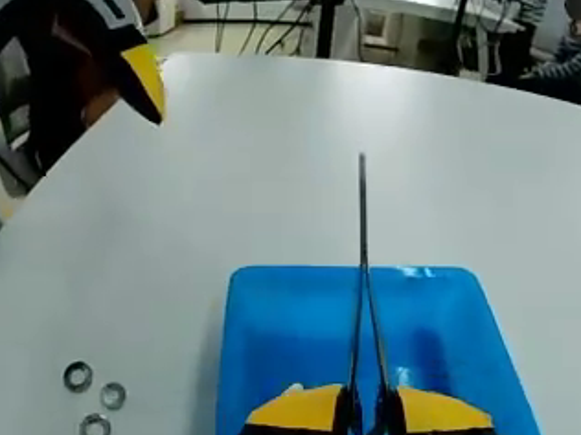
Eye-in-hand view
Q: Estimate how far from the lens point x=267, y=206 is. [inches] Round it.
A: 12
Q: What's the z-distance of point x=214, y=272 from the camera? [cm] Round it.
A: 25
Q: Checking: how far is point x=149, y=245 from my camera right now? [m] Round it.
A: 0.27
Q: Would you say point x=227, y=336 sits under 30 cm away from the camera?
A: yes
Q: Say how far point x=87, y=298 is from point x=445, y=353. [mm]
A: 221
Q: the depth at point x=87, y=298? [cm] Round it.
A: 23
